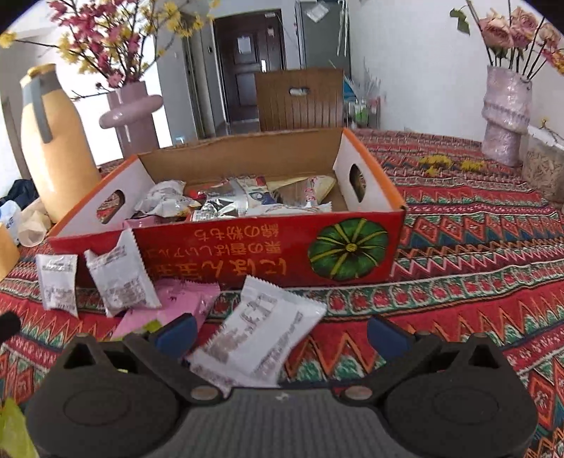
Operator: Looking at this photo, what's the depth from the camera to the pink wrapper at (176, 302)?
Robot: About 180 millimetres
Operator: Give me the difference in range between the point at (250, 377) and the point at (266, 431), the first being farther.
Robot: About 96 millimetres
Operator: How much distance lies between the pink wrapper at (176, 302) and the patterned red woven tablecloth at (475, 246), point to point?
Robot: About 291 millimetres
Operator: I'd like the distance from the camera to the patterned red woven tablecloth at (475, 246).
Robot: About 225 millimetres
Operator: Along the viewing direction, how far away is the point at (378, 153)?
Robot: About 443 millimetres
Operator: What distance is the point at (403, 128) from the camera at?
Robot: About 1328 millimetres
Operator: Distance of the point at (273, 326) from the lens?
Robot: About 167 millimetres
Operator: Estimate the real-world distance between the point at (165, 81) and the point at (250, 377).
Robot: About 3045 millimetres
